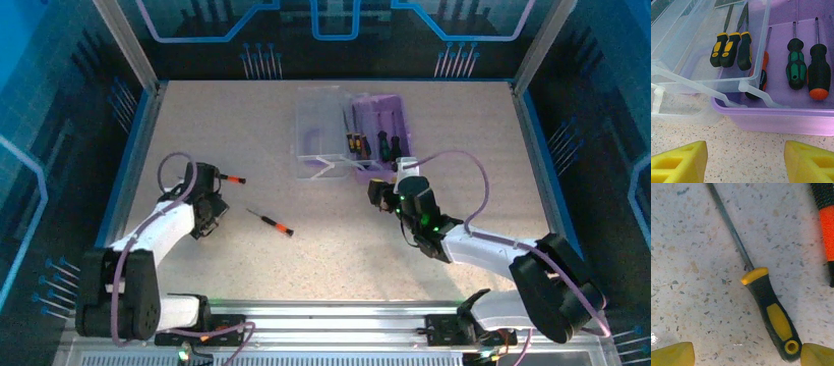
side shift to align with the yellow-black screwdriver at column 774, row 314 (inches; count right as positive): +0.6
gripper-frame in-plane end effector move to the orange-black screwdriver at column 832, row 231 (inches; positive means right and down): (+2.0, -2.1)
the yellow-black screwdriver at column 774, row 314 approach depth from fingertips (inches): 0.8
